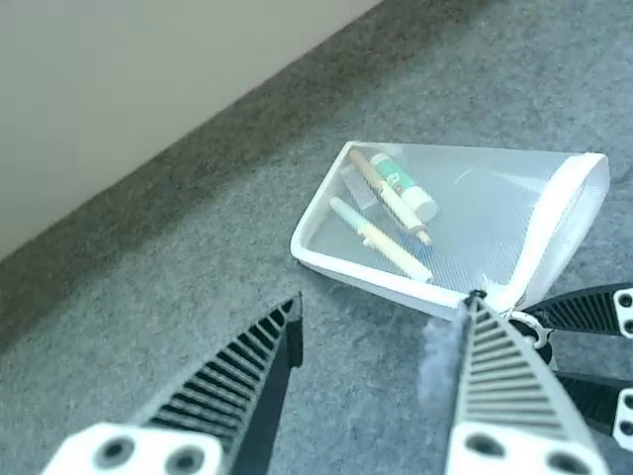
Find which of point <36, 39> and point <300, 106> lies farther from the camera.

point <300, 106>

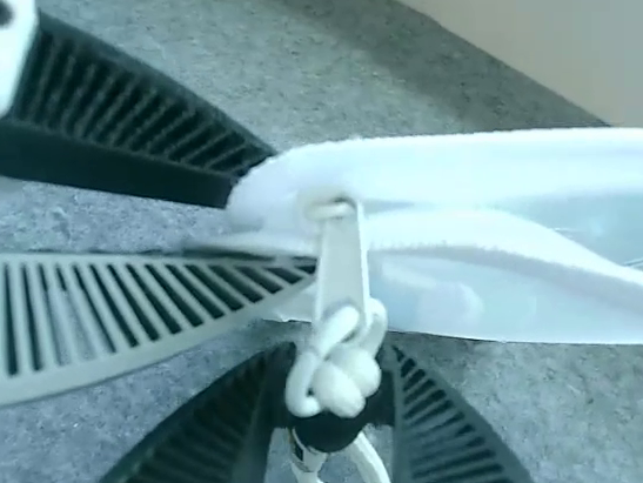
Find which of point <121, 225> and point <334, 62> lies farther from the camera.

point <334, 62>

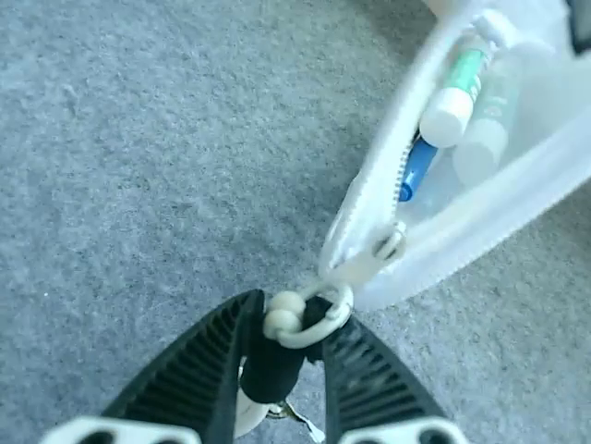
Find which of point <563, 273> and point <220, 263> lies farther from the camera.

point <563, 273>

